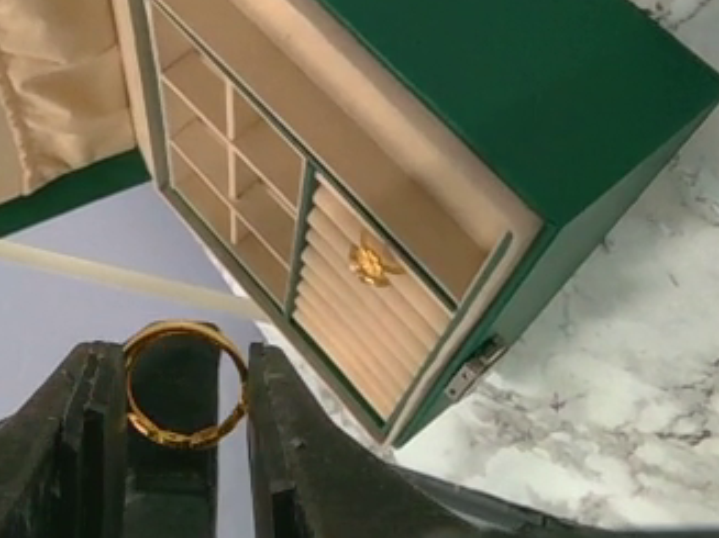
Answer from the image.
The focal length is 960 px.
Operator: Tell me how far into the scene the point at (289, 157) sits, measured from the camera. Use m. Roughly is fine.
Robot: Roughly 0.34 meters.
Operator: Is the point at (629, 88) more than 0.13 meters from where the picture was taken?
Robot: Yep.
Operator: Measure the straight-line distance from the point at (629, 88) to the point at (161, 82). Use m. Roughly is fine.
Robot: About 0.20 meters.
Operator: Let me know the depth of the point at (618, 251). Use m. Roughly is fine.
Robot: Close to 0.31 meters.
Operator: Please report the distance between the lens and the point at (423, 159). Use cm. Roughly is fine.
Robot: That's 28 centimeters.
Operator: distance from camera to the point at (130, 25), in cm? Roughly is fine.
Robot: It's roughly 33 centimeters from the lens.
